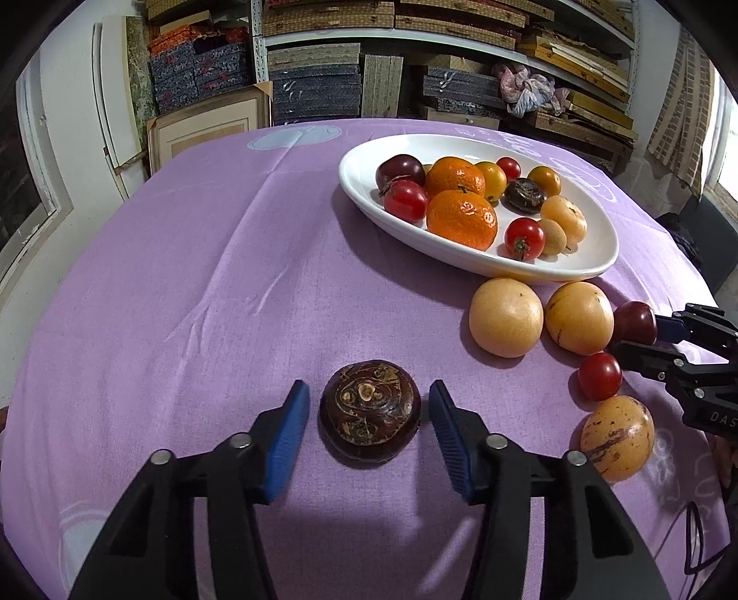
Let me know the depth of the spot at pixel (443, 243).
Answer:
144 mm
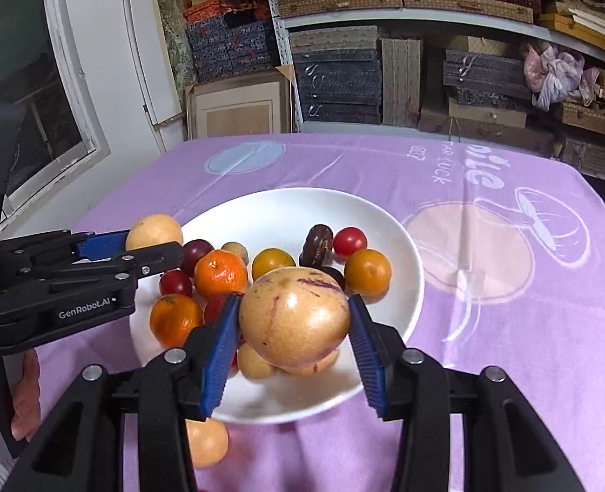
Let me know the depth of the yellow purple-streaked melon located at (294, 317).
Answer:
97 mm
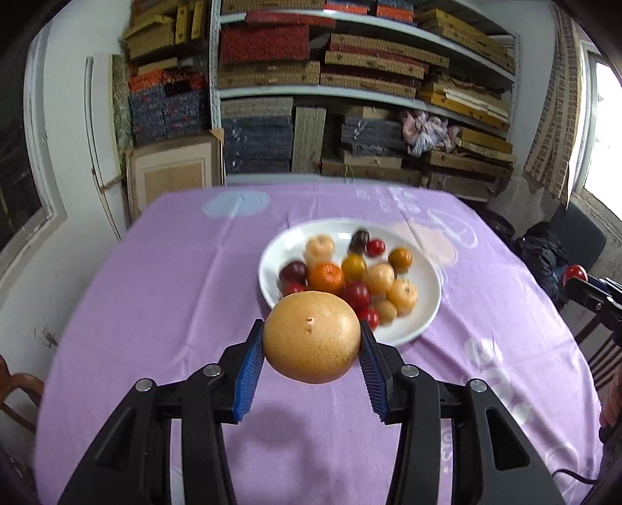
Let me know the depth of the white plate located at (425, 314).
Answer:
276 mm
